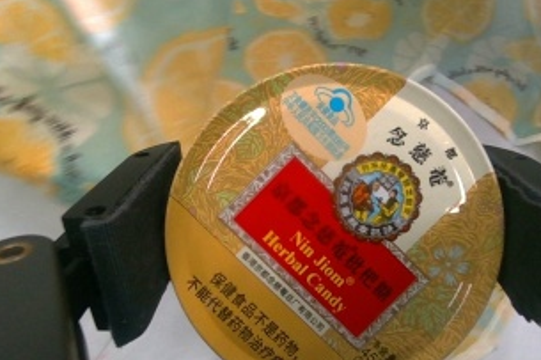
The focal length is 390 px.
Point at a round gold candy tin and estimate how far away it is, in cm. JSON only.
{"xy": [334, 211], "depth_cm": 7.2}
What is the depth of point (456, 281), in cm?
7.4
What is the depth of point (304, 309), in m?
0.074
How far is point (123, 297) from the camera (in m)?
0.069
